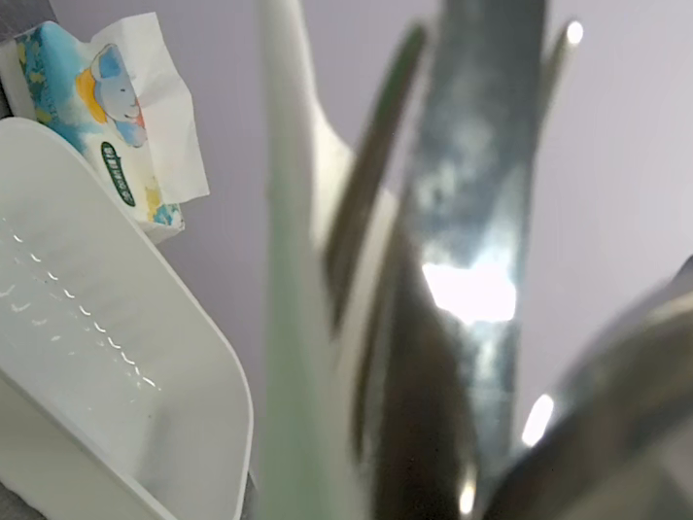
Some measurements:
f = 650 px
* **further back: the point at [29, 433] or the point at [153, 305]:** The point at [153, 305]
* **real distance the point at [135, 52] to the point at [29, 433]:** 28.0 cm
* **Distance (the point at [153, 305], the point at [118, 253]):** 4.3 cm
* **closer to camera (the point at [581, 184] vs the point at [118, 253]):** The point at [118, 253]
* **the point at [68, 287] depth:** 47.5 cm
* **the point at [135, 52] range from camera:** 51.7 cm
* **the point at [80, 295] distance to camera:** 47.9 cm
